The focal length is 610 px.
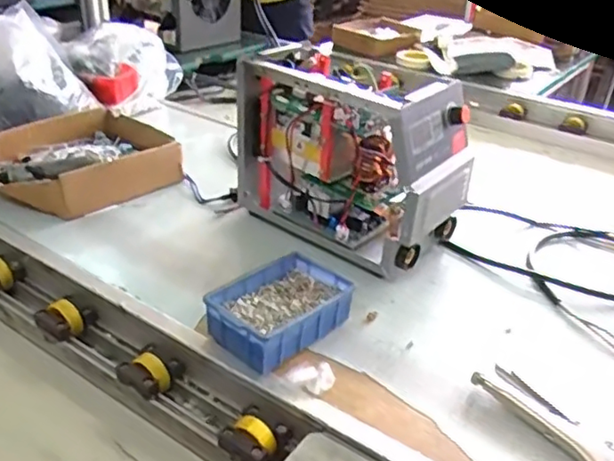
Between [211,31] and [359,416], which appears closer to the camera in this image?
[359,416]

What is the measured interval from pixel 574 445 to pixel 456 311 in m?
0.209

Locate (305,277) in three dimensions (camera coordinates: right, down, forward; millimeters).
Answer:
(-2, 55, 708)

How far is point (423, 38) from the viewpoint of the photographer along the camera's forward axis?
1774 millimetres

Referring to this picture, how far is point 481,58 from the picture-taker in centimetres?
159.2

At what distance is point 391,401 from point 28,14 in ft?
2.687

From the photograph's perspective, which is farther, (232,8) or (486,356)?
(232,8)

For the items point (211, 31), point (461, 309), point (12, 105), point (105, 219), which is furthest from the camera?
point (211, 31)

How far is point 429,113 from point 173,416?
439 mm

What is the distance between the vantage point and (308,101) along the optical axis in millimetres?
779

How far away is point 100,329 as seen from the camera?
28.99 inches

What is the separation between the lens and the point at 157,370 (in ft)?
2.124

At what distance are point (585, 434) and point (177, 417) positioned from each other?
40.3 centimetres

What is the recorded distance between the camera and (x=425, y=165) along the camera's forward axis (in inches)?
27.45

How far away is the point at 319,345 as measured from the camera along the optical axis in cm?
65.1

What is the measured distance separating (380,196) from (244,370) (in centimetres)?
29.7

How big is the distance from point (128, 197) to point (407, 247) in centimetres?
44.9

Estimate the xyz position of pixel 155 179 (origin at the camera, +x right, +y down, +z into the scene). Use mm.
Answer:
(-238, -80, 949)

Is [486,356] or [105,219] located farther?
[105,219]

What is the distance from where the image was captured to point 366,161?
0.769 metres

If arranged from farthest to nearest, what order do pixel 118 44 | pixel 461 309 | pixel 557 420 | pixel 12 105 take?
pixel 118 44
pixel 12 105
pixel 461 309
pixel 557 420

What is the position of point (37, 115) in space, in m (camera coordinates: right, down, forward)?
(-0.441, -0.189, 0.991)

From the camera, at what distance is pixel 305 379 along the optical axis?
23.50 inches
